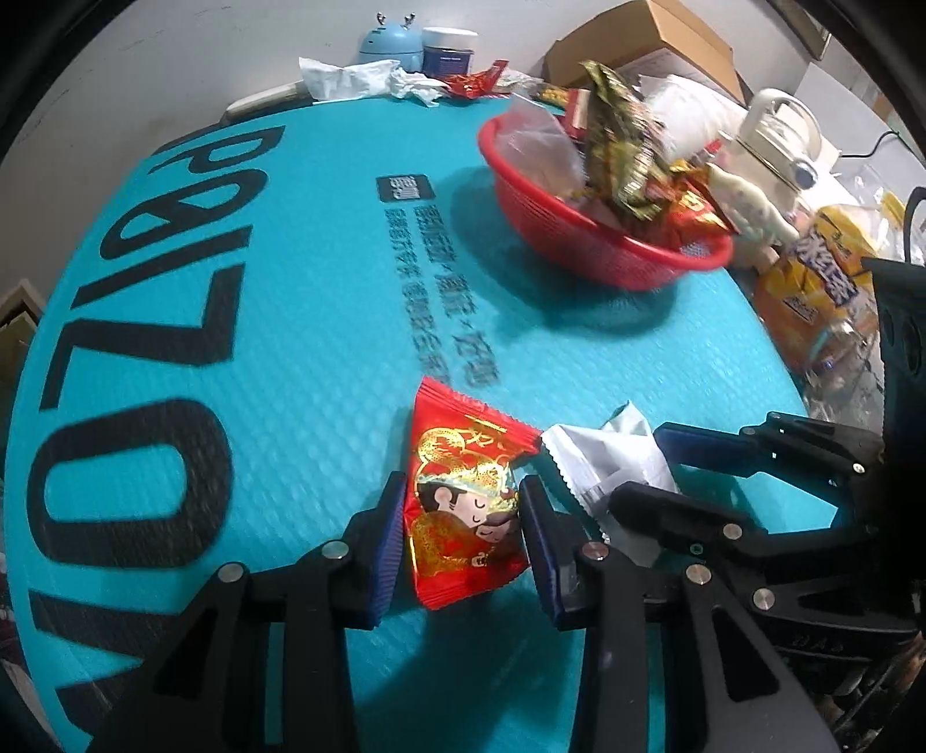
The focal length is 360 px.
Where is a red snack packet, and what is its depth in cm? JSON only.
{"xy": [461, 500], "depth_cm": 10.6}
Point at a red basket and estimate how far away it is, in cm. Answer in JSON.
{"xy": [561, 233], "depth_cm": 15.9}
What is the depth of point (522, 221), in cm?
17.9
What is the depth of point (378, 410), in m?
0.147
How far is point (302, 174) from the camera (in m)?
0.222
